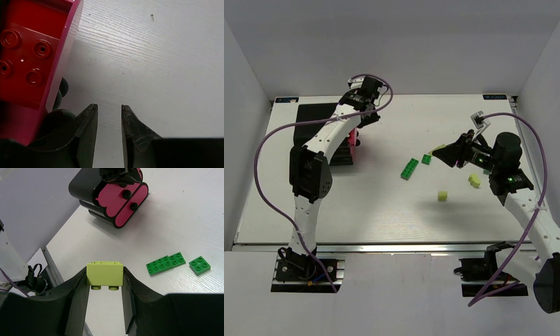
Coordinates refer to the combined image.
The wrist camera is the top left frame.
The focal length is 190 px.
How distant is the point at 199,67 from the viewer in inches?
11.67

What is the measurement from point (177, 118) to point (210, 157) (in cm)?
29.3

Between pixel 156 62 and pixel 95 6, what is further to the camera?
pixel 156 62

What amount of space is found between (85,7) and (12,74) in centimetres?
19.3

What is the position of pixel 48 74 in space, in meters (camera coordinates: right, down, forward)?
(-0.035, -0.005, 0.104)

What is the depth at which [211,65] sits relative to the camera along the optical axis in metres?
0.30

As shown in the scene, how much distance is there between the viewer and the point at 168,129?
12.14 inches

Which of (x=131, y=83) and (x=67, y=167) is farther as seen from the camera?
(x=131, y=83)

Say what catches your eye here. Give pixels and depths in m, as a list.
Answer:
- pulled-out pink drawer (68,32): 0.104 m
- red lego (22,56): 0.099 m

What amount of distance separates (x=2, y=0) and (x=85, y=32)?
0.19 meters

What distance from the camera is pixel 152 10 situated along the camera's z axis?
0.901 ft

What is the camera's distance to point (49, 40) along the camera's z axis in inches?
4.01

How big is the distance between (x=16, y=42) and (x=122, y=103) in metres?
0.21

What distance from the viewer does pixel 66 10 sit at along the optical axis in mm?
108

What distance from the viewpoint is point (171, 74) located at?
29.3 centimetres

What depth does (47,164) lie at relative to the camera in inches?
1.99

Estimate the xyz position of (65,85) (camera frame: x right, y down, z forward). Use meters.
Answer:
(-0.058, 0.002, 0.240)

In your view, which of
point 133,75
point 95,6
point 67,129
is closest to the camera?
point 67,129
